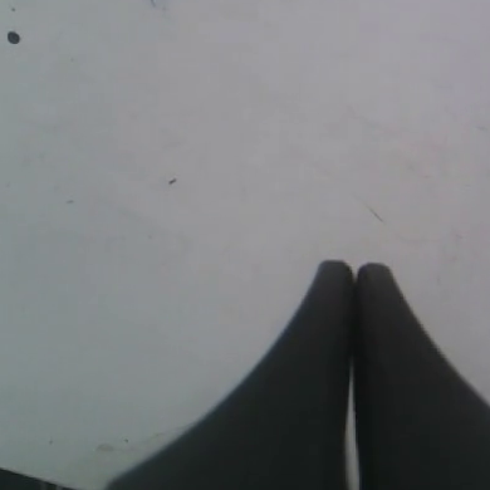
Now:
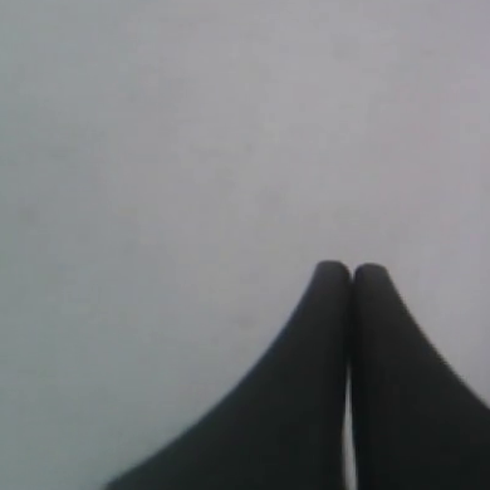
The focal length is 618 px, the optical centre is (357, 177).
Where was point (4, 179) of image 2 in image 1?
[361, 170]
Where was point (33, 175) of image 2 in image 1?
[385, 171]
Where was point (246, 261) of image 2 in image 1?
out of view
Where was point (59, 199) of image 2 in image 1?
[401, 196]
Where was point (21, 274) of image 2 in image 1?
[357, 257]
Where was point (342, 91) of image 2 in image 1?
out of view
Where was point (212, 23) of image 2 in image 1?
out of view
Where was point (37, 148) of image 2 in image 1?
[393, 148]
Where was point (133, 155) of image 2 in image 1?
[471, 166]
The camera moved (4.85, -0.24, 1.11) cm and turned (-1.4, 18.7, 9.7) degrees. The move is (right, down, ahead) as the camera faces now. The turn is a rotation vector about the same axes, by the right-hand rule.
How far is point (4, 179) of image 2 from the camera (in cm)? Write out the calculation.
Same point in image 1: (361, 170)
Lens distortion: small
Without the rotation = (361, 170) rotated by (1.4, -18.7, -9.7) degrees = (151, 171)
Disparity in x = 151 - 4 = 147 px
Pixels from centre = 151 - 357 = -206 px
Depth = (focal length * move right - pixels from centre * move ahead) / disparity = (618 * 4.85 - (-206) * 1.11) / 147 = (2997.3 - (-228.66)) / 147 = 3225.96 / 147 = 21.9 cm
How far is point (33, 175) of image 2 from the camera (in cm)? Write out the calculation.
Same point in image 1: (385, 171)
Lens distortion: small
Without the rotation = (385, 171) rotated by (1.4, -18.7, -9.7) degrees = (177, 168)
Disparity in x = 177 - 33 = 144 px
Pixels from centre = 177 - 357 = -180 px
Depth = (focal length * move right - pixels from centre * move ahead) / disparity = (618 * 4.85 - (-180) * 1.11) / 144 = (2997.3 - (-199.8)) / 144 = 3197.1 / 144 = 22.2 cm
